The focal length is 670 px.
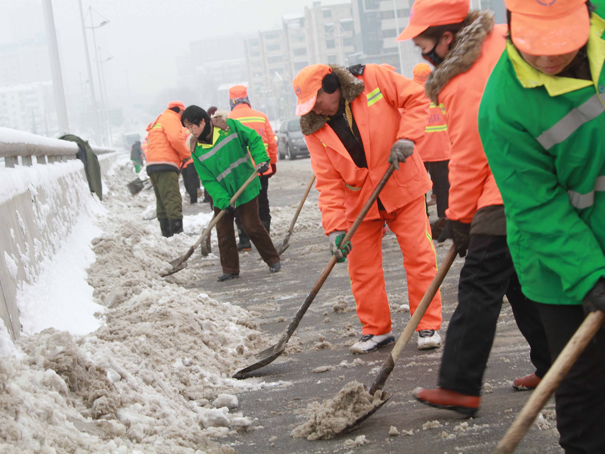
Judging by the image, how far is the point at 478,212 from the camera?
2.85 m

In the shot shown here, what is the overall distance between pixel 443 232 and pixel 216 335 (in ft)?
6.79

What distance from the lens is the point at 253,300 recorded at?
6099 mm

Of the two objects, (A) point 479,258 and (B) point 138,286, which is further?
(B) point 138,286

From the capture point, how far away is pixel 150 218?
12530 millimetres

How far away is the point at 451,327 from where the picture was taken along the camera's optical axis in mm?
2898

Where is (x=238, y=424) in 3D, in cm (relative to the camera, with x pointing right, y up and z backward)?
(-30, -94, -321)

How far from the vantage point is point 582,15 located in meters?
1.82

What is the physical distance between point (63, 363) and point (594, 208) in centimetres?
228

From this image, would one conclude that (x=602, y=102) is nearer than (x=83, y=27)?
Yes

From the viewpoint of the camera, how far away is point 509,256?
276 centimetres

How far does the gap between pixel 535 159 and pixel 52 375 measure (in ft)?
7.07

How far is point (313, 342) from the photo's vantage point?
179 inches

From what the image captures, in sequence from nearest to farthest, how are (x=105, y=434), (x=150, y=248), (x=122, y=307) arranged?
(x=105, y=434) < (x=122, y=307) < (x=150, y=248)

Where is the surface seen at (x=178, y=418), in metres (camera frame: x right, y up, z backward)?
(-0.59, -0.91, -3.18)

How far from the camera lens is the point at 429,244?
164 inches

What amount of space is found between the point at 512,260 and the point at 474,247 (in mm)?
163

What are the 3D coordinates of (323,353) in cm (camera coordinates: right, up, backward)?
(13, -81, -429)

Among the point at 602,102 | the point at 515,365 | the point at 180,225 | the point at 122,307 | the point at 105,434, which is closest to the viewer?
the point at 602,102

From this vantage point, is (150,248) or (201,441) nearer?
(201,441)

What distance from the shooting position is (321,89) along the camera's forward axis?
400 centimetres

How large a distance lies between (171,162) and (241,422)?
23.0 ft

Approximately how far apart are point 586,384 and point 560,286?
11.6 inches
